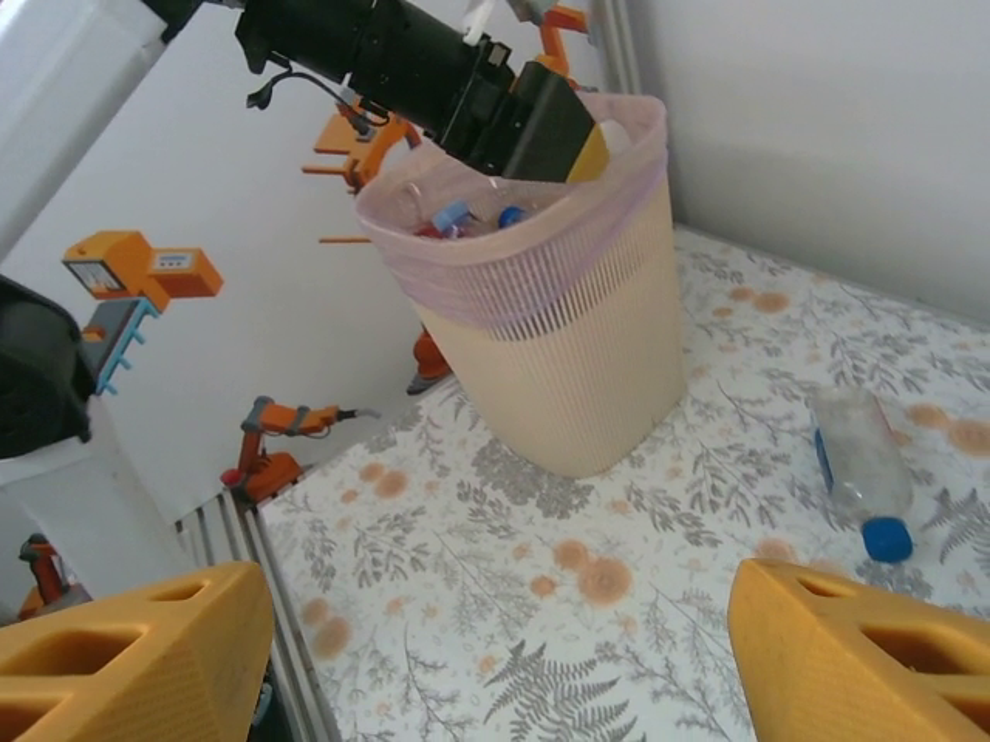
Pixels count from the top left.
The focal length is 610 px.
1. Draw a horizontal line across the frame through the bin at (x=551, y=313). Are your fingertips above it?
no
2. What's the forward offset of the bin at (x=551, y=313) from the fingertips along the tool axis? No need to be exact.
0.37 meters
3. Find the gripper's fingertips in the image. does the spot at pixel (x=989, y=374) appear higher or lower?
higher
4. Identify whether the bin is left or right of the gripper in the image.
right
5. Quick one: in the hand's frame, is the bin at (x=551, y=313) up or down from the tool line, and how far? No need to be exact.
0.10 meters down
